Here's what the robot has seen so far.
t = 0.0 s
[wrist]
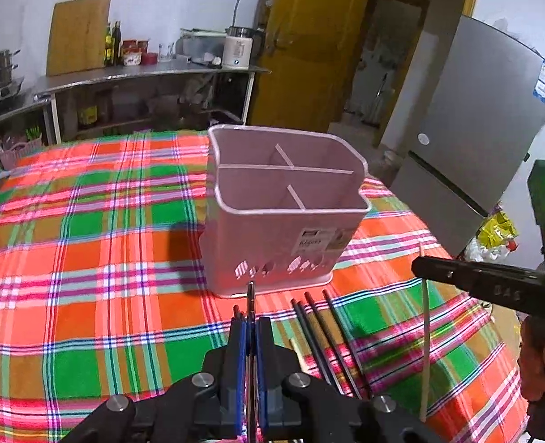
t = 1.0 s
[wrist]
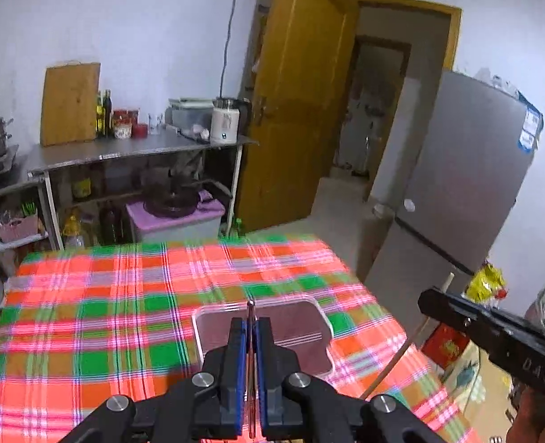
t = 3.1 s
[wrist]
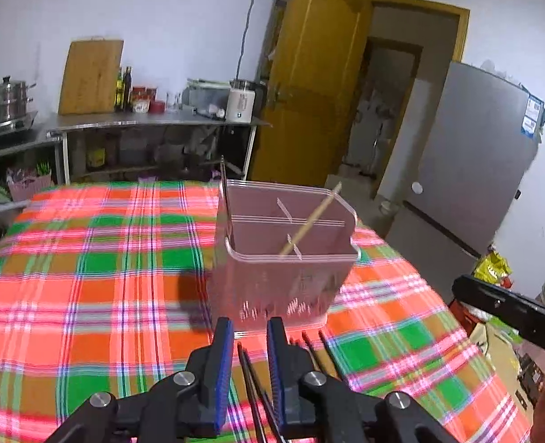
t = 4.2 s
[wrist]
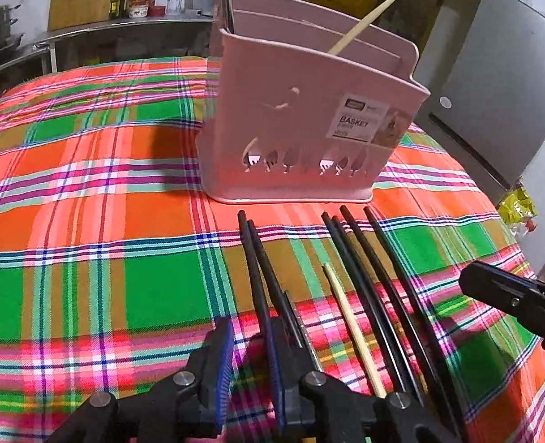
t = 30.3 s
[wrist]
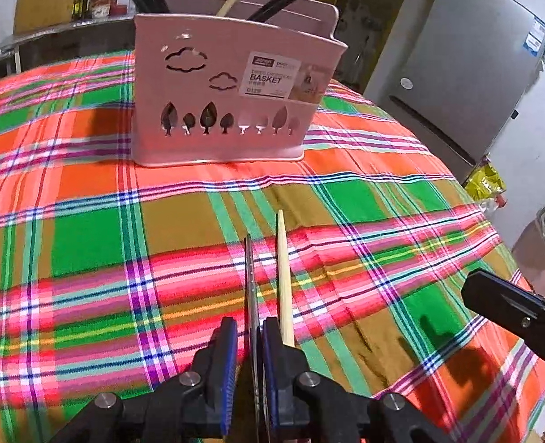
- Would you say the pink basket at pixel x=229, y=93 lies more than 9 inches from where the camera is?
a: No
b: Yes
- a: No
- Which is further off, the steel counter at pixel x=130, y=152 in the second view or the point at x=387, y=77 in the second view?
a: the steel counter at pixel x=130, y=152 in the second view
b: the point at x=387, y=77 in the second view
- b: the point at x=387, y=77 in the second view
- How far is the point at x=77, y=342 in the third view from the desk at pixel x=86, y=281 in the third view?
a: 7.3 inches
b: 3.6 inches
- b: 3.6 inches
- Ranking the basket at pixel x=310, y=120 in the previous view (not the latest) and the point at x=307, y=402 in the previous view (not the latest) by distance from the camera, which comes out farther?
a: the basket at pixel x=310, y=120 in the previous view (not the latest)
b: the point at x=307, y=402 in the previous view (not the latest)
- a: the basket at pixel x=310, y=120 in the previous view (not the latest)
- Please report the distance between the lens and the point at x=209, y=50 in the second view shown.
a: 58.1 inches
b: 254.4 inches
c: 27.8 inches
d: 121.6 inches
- a: 58.1 inches
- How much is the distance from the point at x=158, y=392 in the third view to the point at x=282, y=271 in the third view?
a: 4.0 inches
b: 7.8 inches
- b: 7.8 inches
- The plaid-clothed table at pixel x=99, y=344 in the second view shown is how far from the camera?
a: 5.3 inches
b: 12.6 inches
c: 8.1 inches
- b: 12.6 inches
